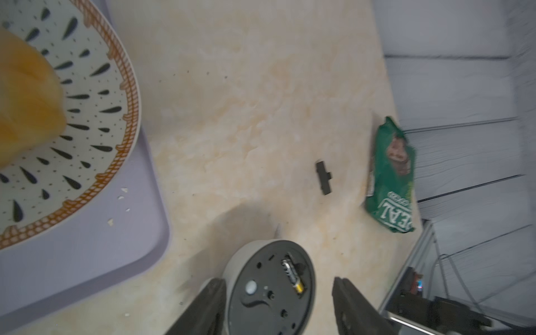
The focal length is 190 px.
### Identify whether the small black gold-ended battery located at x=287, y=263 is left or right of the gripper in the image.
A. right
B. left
A

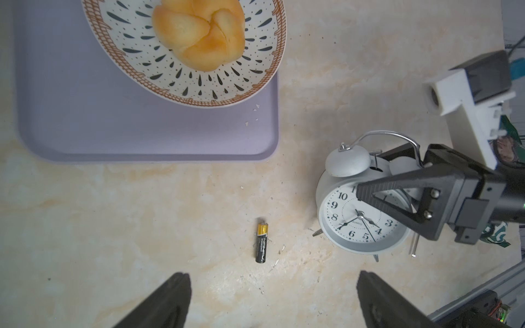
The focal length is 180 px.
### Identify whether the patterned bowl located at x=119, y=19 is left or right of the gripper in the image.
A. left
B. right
A

